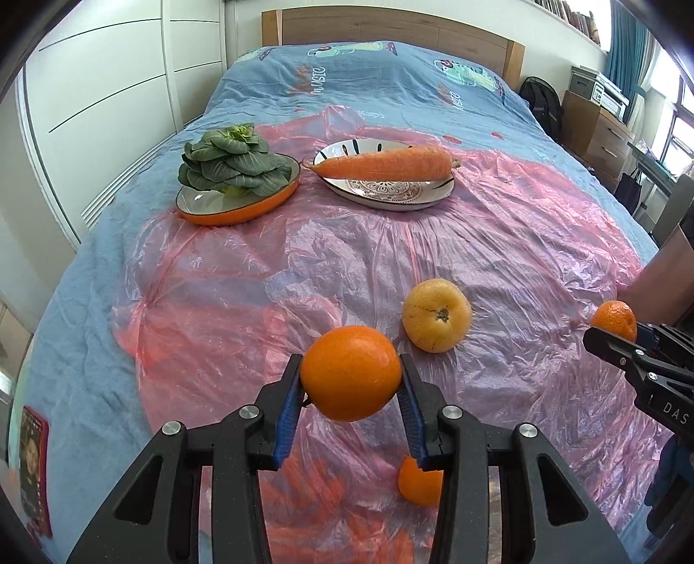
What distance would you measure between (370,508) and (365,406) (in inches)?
3.52

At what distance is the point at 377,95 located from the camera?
0.709 meters

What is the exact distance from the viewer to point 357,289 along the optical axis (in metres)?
0.213

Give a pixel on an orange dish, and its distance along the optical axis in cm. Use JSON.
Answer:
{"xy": [260, 203], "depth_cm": 26.6}

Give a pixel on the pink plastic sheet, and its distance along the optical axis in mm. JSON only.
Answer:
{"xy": [347, 243], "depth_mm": 243}

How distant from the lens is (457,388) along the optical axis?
0.168 meters

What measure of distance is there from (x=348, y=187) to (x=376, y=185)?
3.6 centimetres

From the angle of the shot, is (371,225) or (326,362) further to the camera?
(371,225)

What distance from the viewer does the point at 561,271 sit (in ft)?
0.749

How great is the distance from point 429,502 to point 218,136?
38.3 cm

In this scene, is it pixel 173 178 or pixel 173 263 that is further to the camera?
pixel 173 178

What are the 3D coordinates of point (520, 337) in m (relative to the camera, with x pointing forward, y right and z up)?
(0.191, 0.147, -0.038)

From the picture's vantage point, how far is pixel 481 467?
50 mm

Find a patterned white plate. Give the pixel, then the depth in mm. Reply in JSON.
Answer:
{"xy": [390, 192], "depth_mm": 299}

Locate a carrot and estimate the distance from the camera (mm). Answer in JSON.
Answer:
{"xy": [386, 163], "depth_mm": 292}

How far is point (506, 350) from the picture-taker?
185mm

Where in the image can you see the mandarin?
(615,320)

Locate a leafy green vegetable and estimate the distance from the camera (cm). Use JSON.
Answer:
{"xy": [232, 161], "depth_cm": 25.5}

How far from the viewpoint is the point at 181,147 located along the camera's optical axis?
442mm

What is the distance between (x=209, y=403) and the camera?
14.4cm

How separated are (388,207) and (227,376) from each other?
0.232 meters

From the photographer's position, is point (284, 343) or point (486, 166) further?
point (486, 166)

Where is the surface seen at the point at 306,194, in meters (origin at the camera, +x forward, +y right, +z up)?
(0.305, -0.051, 0.120)
